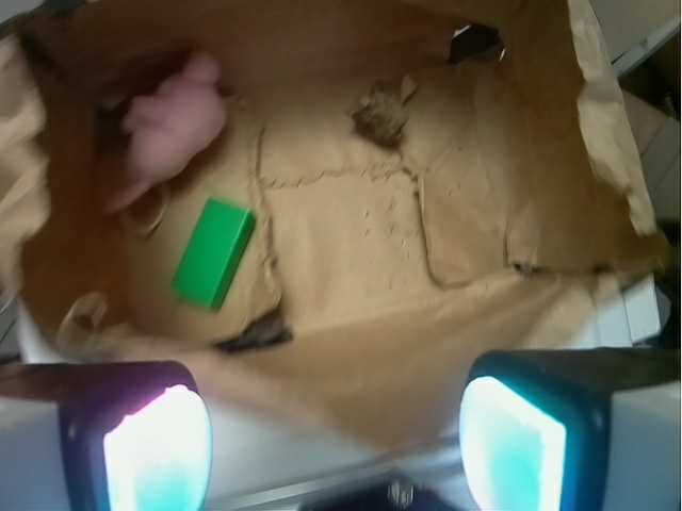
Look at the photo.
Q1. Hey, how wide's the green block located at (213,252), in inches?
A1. 1.3 inches

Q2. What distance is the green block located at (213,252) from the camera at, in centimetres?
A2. Depth: 21.4 centimetres.

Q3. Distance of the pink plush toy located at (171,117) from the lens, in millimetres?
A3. It's 204 millimetres away.

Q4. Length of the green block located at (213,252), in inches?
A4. Best guess, 2.7 inches.

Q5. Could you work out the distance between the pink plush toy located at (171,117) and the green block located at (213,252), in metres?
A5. About 0.084 metres, straight-line.

